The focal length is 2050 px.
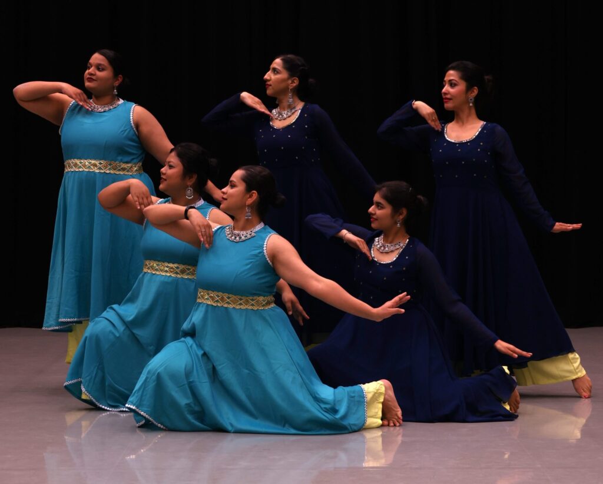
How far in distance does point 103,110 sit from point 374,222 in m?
1.58

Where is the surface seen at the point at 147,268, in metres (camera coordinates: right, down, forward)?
(-0.62, 0.11, 8.29)

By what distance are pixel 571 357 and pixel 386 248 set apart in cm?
105

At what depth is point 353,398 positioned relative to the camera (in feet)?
24.6

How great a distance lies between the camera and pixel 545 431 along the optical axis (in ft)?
24.3

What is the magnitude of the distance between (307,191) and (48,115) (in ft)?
4.07

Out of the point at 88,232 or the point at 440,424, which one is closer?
the point at 440,424

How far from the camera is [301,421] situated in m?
7.32

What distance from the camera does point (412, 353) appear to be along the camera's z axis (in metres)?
7.98

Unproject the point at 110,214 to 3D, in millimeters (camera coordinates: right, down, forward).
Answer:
(-838, -120, 9007)

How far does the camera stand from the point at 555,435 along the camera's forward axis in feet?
24.0

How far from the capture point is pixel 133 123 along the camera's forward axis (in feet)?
29.6

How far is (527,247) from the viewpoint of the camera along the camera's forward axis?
8.75 meters

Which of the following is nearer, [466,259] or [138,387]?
[138,387]

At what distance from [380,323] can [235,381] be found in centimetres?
92

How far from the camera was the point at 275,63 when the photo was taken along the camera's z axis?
9.00m

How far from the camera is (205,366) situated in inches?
294

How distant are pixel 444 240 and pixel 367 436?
176 centimetres

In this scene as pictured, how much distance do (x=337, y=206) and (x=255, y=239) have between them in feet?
5.46

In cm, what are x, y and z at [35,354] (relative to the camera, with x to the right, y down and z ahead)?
(-138, 59, 1067)

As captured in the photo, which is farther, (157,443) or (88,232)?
(88,232)
